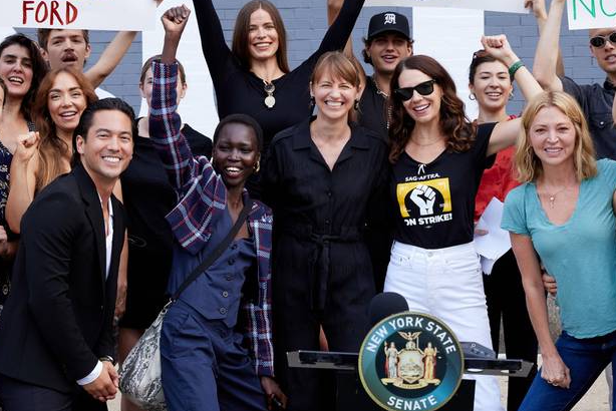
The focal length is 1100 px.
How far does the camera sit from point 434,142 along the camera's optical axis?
4862 millimetres

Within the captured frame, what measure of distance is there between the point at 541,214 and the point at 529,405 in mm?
795

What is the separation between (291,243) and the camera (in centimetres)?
481

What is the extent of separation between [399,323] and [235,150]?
4.62 ft

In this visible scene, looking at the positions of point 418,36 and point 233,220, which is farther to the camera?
point 418,36

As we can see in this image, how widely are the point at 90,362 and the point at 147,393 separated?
511 millimetres

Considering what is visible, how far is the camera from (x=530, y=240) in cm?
456

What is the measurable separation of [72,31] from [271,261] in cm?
158

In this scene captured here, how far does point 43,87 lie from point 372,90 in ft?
5.26

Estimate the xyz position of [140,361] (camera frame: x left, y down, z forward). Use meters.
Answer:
(0.69, 0.64, 4.56)

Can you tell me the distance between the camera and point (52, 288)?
4.04 metres

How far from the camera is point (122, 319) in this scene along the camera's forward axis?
5269 millimetres

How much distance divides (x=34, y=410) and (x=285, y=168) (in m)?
1.46

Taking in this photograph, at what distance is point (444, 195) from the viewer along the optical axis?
473 centimetres

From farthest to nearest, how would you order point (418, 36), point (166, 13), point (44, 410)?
1. point (418, 36)
2. point (166, 13)
3. point (44, 410)

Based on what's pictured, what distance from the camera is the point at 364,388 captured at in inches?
138

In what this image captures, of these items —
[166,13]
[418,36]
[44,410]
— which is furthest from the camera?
[418,36]

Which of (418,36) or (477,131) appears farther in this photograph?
(418,36)

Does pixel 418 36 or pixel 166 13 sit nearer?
pixel 166 13

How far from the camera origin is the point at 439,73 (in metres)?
4.79

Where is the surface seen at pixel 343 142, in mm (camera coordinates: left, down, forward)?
(-157, -276, 4853)

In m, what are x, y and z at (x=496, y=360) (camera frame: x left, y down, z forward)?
(-0.60, 0.49, 3.51)

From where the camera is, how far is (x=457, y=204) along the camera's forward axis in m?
4.74
